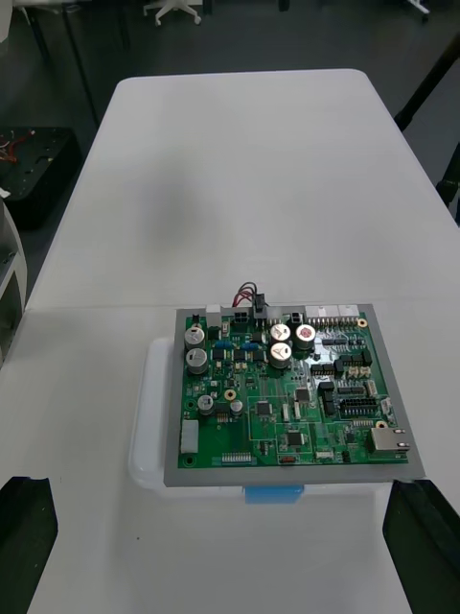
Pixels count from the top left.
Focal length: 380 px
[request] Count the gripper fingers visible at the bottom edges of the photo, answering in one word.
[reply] Two
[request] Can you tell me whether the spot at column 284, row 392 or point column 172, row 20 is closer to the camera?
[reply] the spot at column 284, row 392
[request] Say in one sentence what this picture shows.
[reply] A green circuit board on a grey base sits over a translucent white container with a blue tab on a white table, seen between two dark gripper fingers.
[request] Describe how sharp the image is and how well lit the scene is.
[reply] The image is slightly soft and grainy, with the tabletop evenly lit and the floor beyond it dim.
